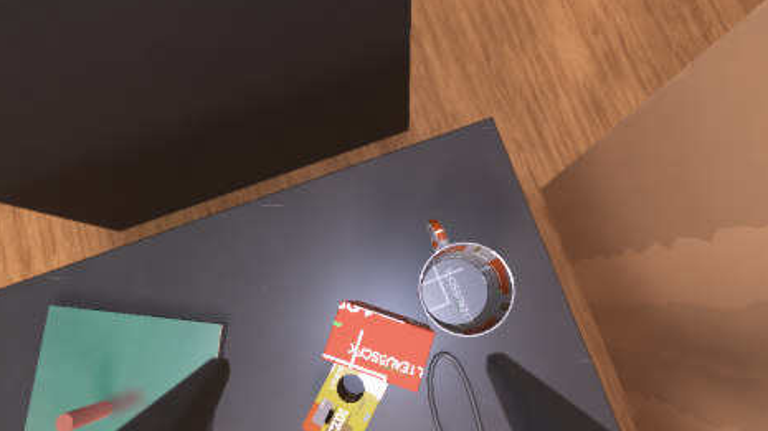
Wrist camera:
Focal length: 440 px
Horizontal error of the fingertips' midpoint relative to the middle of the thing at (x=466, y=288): 3 inches
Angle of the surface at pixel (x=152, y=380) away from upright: 90°
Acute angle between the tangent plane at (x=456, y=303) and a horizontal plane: 0°
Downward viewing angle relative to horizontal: 79°
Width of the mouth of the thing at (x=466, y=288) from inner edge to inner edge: 3 inches
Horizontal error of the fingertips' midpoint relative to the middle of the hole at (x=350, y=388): 3 inches
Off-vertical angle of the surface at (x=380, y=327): 90°
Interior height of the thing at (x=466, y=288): 3 inches
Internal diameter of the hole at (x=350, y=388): 1 inch
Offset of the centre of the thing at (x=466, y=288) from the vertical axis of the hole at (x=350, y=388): 5 inches
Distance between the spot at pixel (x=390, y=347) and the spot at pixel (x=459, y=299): 6 inches
